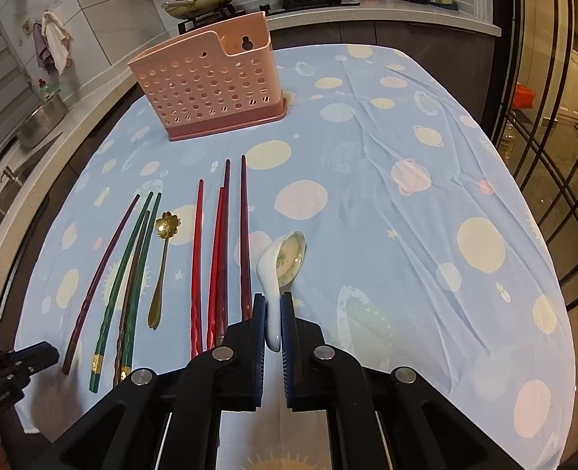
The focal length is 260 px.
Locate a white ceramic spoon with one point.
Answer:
(284, 261)

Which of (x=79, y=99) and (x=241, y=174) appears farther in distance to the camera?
(x=79, y=99)

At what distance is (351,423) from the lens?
4.5cm

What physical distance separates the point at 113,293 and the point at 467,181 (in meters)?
0.379

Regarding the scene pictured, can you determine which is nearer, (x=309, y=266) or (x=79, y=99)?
(x=309, y=266)

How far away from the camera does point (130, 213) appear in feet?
0.920

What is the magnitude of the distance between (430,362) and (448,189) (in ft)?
0.526

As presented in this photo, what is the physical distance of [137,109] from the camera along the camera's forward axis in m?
0.497

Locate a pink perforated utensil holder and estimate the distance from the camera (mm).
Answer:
(212,88), 285 mm

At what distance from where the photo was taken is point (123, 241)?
256mm

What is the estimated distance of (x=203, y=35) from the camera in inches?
8.63

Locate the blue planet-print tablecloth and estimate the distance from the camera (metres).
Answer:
(399, 216), 0.211 metres

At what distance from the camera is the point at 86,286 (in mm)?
231

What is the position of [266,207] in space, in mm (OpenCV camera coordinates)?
(-21, -26, 243)

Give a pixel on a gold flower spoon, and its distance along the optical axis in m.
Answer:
[167, 225], 0.249 m

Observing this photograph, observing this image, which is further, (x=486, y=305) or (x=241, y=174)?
(x=241, y=174)

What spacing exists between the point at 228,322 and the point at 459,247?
0.645 ft

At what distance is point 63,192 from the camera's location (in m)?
0.425

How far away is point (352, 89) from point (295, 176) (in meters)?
0.206

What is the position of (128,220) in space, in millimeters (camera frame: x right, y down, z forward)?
(-193, -18, 273)

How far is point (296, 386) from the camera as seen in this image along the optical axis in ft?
0.201
